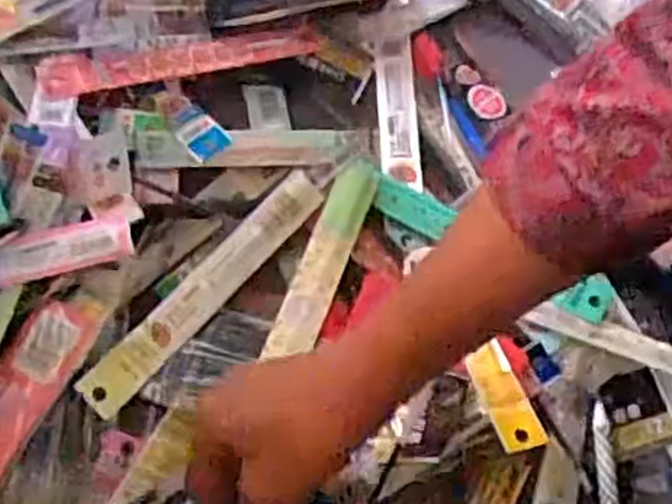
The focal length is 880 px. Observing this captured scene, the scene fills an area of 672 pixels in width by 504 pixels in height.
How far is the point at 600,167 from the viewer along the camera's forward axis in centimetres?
29.8

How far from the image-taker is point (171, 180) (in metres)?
0.534

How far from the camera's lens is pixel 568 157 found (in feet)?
0.991

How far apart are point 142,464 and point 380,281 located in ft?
0.553

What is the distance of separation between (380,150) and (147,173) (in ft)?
0.478

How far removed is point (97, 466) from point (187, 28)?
0.888 feet

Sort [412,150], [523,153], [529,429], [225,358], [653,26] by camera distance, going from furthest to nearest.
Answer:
[412,150]
[225,358]
[529,429]
[523,153]
[653,26]

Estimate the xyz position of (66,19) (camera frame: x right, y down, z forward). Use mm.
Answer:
(-161, -138, 525)

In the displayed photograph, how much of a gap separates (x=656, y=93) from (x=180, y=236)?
1.003ft

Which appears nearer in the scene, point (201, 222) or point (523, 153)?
point (523, 153)

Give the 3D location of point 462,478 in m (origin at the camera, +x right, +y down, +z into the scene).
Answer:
(0.068, 0.122, 0.477)

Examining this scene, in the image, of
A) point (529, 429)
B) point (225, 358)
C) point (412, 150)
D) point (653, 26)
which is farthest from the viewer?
point (412, 150)

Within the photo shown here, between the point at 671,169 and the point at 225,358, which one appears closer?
the point at 671,169

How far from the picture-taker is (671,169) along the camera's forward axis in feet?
0.966

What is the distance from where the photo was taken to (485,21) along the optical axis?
60.2 cm

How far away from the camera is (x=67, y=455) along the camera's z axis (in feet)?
1.560

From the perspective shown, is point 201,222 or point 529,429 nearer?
point 529,429

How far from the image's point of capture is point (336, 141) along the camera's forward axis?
0.547 m

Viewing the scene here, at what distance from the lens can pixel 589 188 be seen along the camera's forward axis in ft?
0.989

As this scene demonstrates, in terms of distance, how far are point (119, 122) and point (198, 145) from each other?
50 millimetres

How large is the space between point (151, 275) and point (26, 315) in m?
0.071

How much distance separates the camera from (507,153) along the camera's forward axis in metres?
0.322

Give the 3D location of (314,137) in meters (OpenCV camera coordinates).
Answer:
(-0.014, -0.072, 0.548)
